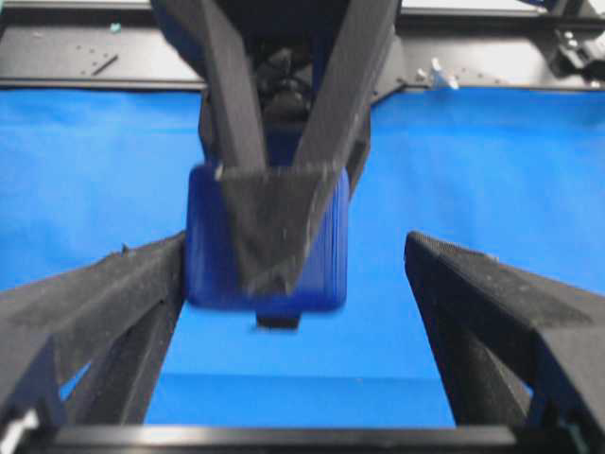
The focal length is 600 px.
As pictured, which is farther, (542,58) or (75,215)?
(542,58)

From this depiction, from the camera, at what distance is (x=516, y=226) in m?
0.510

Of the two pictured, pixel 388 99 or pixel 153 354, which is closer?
pixel 153 354

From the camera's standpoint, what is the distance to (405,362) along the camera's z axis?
416mm

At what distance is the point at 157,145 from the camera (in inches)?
22.68

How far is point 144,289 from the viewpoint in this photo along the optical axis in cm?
12.7

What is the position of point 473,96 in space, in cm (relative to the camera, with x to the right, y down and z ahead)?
(18.1, -12.7, 60.0)

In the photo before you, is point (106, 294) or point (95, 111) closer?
point (106, 294)

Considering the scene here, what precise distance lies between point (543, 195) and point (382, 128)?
162mm

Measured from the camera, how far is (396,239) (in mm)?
498

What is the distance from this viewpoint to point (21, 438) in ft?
0.278

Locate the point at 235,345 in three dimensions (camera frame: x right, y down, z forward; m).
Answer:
(-0.040, 0.086, 0.424)

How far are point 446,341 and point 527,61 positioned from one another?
0.639m

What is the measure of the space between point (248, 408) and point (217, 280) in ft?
0.904

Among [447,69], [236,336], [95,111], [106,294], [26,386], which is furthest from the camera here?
[447,69]

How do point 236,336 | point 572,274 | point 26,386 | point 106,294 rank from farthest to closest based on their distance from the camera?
1. point 572,274
2. point 236,336
3. point 106,294
4. point 26,386

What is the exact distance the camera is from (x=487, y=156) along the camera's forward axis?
570 mm

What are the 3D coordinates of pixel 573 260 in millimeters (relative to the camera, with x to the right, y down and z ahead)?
(227, 30, 485)

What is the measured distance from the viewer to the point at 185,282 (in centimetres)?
14.5

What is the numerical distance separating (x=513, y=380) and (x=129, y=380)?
82 millimetres

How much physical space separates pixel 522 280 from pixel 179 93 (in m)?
0.547

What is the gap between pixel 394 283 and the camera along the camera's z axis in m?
0.466

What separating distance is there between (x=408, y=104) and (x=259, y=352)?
31.0 centimetres
